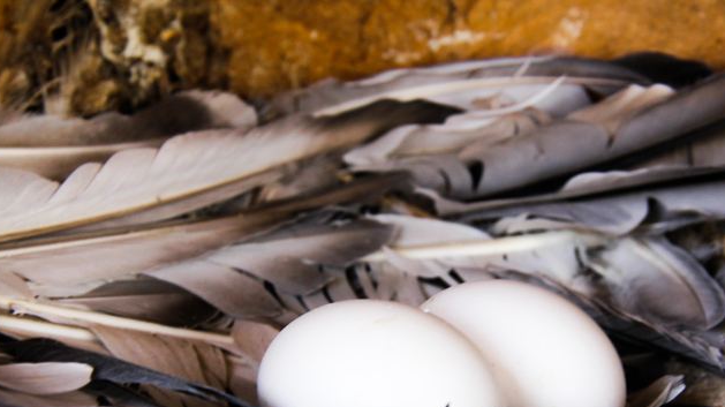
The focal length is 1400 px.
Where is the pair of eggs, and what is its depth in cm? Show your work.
Position in the image: (438, 370)
Edge pixels: (258, 384), (618, 363)
Apparent span = √((618 − 258)² + (384 − 363)²) = 361 px
Physical span ≈ 5.4 cm
Distance from the camera = focal length × physical span / apparent span = 1400 × 5.4 / 361 = 20.9 cm
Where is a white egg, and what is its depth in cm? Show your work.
Position in the image: (377, 383)
Edge pixels: (259, 374), (501, 394)
Apparent span = √((501 − 259)² + (394 − 374)²) = 243 px
Physical span ≈ 3.6 cm
Distance from the camera = focal length × physical span / apparent span = 1400 × 3.6 / 243 = 20.7 cm
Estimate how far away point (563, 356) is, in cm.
22.1
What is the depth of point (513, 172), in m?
0.268
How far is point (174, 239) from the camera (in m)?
0.240
